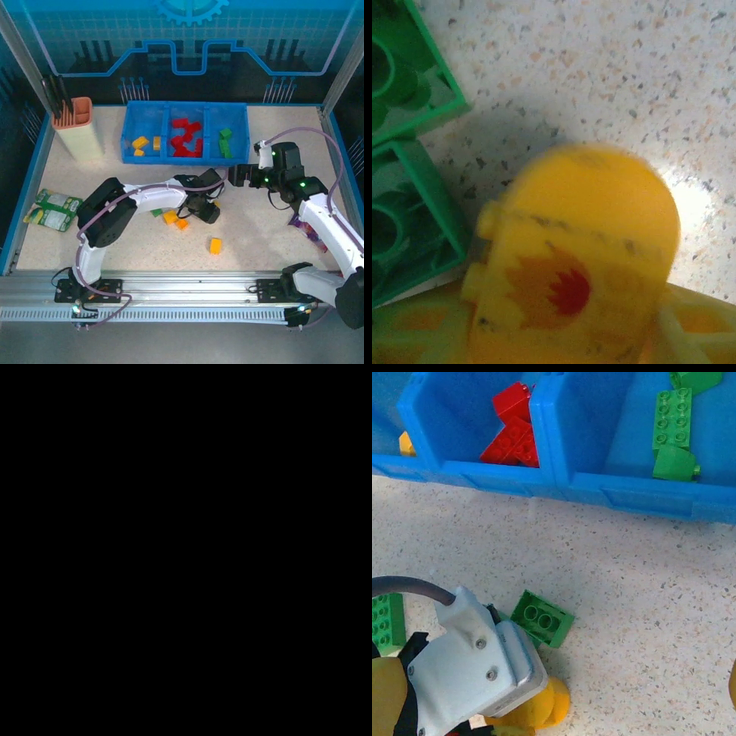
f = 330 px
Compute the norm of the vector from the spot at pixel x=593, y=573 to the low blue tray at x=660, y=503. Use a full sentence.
The distance of the spot at pixel x=593, y=573 from the low blue tray at x=660, y=503 is about 8.8cm.
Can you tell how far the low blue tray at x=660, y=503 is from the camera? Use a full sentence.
In this image, the depth of the low blue tray at x=660, y=503 is roughly 24.8cm.
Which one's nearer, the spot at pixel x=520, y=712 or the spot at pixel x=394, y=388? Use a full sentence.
Of the spot at pixel x=520, y=712 and the spot at pixel x=394, y=388, nearest the camera position is the spot at pixel x=520, y=712.
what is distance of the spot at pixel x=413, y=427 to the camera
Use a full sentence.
The depth at the spot at pixel x=413, y=427 is 31.6cm.
